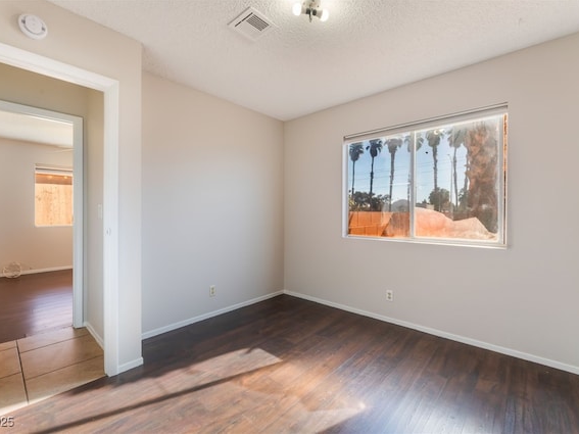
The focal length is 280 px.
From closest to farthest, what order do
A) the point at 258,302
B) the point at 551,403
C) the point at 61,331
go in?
the point at 551,403
the point at 61,331
the point at 258,302

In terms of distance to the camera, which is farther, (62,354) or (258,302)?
(258,302)

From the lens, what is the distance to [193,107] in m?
3.06

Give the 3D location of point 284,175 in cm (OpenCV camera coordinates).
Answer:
(-8, -64, 422)

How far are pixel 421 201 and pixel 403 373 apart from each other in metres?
1.72

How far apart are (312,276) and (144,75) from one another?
10.1ft

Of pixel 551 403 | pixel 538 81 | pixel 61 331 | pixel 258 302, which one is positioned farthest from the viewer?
pixel 258 302

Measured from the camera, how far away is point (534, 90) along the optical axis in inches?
91.6

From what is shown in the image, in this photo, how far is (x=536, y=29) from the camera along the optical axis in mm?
2101

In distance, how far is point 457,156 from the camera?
2.79 metres

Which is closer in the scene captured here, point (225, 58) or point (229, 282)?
point (225, 58)

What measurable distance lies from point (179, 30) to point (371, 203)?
263 cm

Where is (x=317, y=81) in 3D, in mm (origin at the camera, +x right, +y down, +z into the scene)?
(285, -1424, 2904)

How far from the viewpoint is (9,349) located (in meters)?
2.39

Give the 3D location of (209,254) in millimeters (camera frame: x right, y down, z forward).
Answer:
(-956, 451, 3282)

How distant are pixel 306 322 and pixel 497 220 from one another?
7.08 ft

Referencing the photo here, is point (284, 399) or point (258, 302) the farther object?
point (258, 302)

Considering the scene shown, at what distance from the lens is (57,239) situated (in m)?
5.62

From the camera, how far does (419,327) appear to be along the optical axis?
2.95 meters

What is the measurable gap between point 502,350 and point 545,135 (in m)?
1.85

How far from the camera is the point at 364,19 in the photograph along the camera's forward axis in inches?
77.8

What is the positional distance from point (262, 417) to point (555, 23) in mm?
3365

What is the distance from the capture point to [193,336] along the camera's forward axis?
9.05 feet
